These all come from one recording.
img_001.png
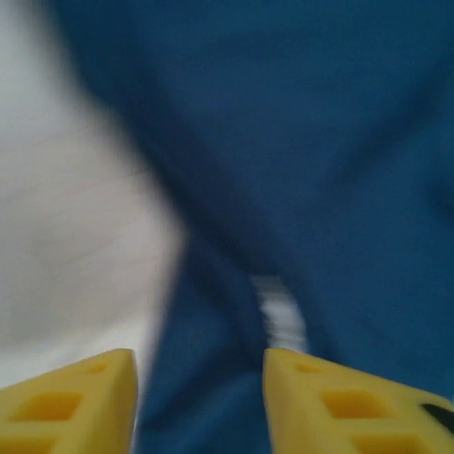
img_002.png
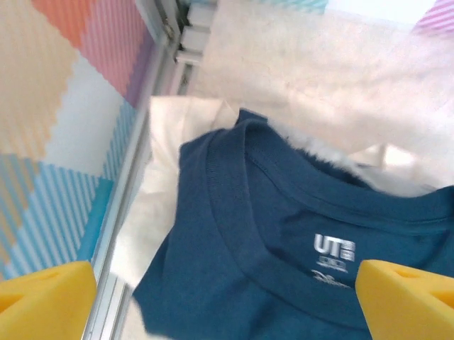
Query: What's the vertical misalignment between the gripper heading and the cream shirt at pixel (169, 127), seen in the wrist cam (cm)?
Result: 0.9 up
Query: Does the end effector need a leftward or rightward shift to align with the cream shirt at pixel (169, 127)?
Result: left
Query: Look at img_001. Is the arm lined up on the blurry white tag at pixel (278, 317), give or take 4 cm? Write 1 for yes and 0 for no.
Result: 0
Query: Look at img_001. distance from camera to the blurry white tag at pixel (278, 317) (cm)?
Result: 17.5
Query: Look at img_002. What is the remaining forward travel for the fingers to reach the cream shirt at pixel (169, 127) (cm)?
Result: 13.8
